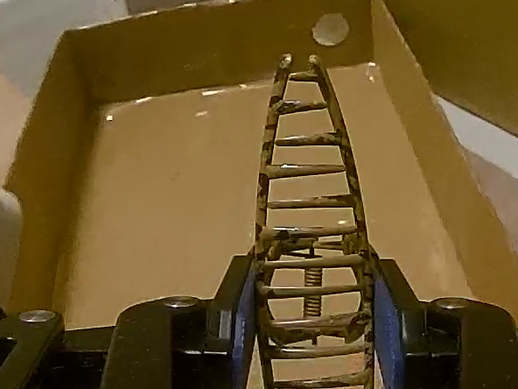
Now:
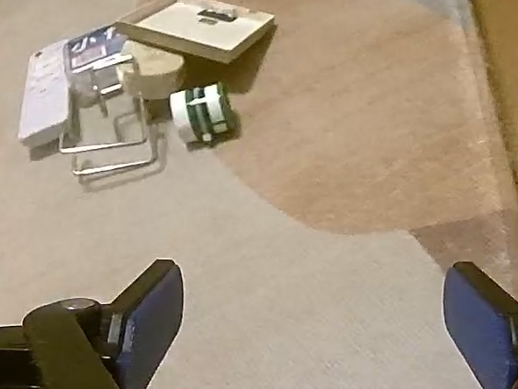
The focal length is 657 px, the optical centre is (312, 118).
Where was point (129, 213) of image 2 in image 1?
out of view
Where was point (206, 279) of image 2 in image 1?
out of view
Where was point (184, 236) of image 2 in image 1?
out of view
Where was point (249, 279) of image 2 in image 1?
out of view
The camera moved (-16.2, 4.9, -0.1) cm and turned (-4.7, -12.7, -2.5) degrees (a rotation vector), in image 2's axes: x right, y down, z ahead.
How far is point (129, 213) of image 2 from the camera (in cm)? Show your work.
In image 1: out of view, so can't triangulate
Depth by eye: about 35.9 cm
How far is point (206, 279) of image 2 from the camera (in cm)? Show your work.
In image 1: out of view, so can't triangulate
Depth by eye: about 31.2 cm
